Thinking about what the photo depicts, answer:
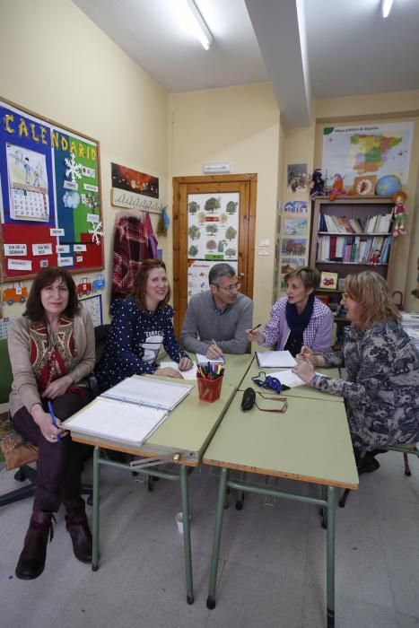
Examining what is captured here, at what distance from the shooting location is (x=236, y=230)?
4207 millimetres

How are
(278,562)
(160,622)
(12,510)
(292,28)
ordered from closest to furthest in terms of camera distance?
1. (160,622)
2. (278,562)
3. (12,510)
4. (292,28)

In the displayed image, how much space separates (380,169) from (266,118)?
1.50m

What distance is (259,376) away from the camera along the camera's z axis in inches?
74.7

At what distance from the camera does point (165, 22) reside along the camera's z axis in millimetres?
2809

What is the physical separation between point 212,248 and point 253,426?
3.18 m

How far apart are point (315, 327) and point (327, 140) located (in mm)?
3095

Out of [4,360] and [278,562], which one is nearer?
[278,562]

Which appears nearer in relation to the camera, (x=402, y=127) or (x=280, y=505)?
(x=280, y=505)

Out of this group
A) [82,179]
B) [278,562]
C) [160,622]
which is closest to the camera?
[160,622]

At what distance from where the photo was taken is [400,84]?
3777 millimetres

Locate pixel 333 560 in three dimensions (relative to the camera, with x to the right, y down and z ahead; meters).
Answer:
(0.42, 0.83, 1.20)

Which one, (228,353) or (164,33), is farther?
(164,33)

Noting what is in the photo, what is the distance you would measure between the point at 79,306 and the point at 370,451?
1.81 meters

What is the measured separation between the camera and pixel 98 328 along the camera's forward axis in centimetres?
241

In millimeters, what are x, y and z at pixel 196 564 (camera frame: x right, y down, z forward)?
(-59, 1093, 1560)

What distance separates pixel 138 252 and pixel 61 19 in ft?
5.88

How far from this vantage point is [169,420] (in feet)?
4.51

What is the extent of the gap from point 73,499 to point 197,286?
306 cm

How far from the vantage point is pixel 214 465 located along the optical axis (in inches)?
47.0

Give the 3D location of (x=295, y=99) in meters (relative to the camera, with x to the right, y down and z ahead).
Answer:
(0.83, -2.06, 3.43)

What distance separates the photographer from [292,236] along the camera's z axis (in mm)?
4477

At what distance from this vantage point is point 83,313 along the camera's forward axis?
2.02 meters
